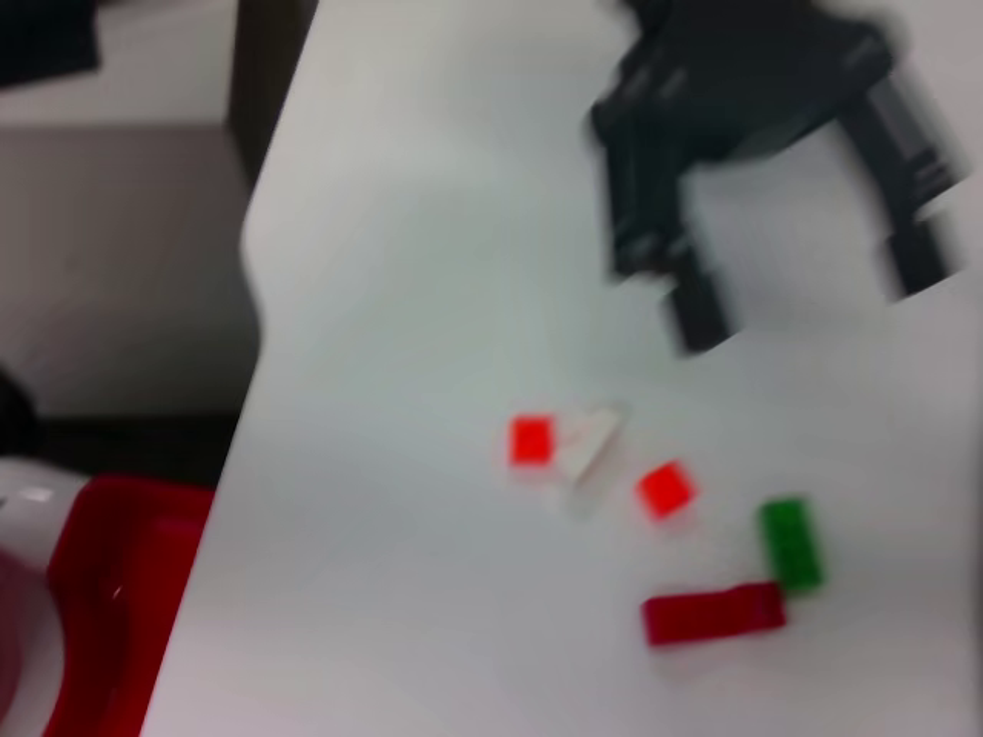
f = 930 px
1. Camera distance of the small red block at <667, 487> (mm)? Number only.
358
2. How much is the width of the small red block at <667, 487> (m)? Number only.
0.020
